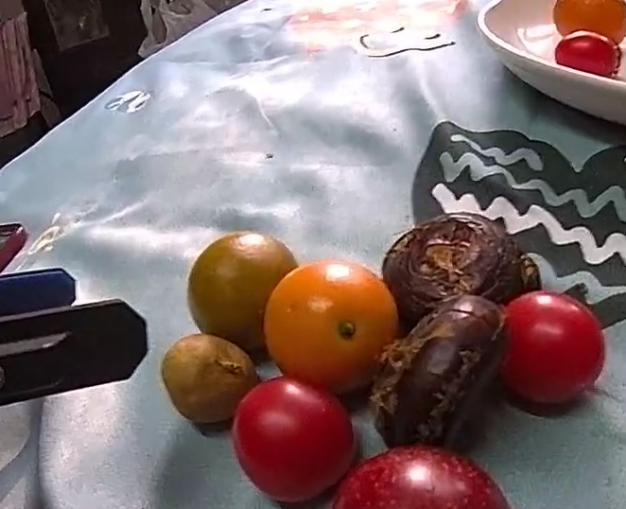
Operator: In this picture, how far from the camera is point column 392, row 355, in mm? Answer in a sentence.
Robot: Point column 392, row 355 is at a depth of 130mm.
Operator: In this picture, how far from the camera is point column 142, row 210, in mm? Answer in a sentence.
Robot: Point column 142, row 210 is at a depth of 305mm.
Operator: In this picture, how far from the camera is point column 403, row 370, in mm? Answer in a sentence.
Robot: Point column 403, row 370 is at a depth of 121mm.
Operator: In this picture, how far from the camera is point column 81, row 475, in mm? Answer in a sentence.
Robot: Point column 81, row 475 is at a depth of 167mm.
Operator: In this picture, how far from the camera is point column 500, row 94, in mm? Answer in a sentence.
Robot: Point column 500, row 94 is at a depth of 287mm.
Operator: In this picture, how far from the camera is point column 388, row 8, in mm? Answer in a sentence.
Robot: Point column 388, row 8 is at a depth of 469mm.
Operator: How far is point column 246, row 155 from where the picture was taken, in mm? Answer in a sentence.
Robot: Point column 246, row 155 has a depth from the camera of 313mm.
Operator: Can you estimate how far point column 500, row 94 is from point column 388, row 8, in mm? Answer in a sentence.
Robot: The estimated distance from point column 500, row 94 to point column 388, row 8 is 224mm.
